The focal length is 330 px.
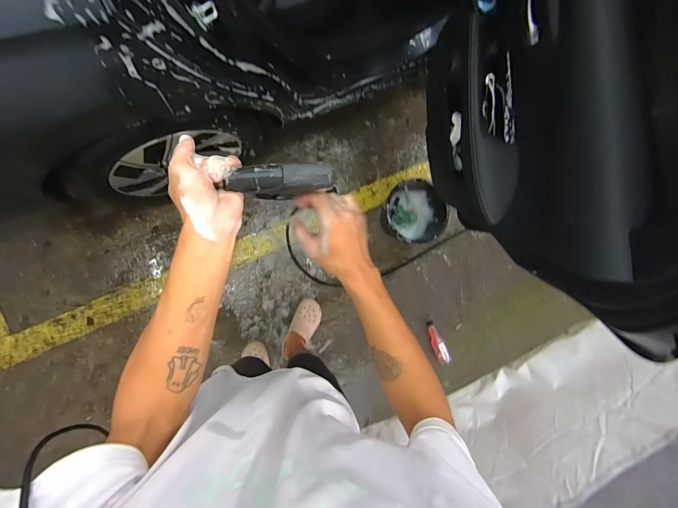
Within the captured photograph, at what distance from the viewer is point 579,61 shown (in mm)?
567

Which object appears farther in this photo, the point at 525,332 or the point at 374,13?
the point at 525,332

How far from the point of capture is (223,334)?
4.576ft

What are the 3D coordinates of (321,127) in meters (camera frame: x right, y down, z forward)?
(-0.089, -0.609, 1.600)

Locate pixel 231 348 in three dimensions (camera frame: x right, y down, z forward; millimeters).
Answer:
(-457, 402, 1394)

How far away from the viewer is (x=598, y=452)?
762mm

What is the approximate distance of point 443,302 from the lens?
157.6 centimetres

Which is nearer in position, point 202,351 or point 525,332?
point 202,351

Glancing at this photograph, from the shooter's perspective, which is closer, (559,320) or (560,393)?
(560,393)

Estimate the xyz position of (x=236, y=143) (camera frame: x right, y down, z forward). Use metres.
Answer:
(-0.358, -0.384, 1.147)

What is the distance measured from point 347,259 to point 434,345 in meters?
1.225

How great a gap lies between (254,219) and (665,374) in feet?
4.647

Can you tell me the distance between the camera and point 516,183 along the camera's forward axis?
0.739 metres

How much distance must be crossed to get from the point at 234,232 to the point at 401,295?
1.240 m

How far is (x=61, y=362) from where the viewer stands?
1.281 meters

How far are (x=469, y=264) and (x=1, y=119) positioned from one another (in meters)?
1.649

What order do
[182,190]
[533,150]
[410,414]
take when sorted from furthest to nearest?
[533,150] > [410,414] > [182,190]

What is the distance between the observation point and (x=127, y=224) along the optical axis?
136.6 cm

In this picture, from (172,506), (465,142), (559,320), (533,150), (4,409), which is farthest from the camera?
(559,320)

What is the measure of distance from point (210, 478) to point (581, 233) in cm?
65.0

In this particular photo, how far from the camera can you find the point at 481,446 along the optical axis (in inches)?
37.38

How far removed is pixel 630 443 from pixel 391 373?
0.691 meters

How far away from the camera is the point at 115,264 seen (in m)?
1.335
